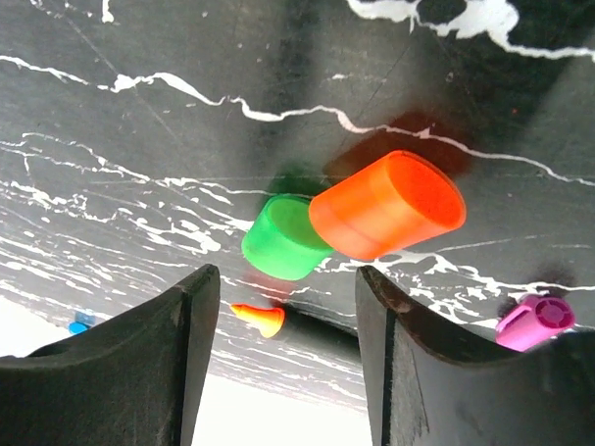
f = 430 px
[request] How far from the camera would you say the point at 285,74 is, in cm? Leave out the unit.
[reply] 8.9
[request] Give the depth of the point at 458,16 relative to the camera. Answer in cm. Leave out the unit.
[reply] 6.7
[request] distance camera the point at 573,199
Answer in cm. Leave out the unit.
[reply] 9.5
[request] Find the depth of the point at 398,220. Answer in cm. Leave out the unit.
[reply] 9.6
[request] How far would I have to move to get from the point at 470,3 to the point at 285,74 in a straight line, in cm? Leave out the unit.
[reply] 3.8
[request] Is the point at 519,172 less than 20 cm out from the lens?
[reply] Yep
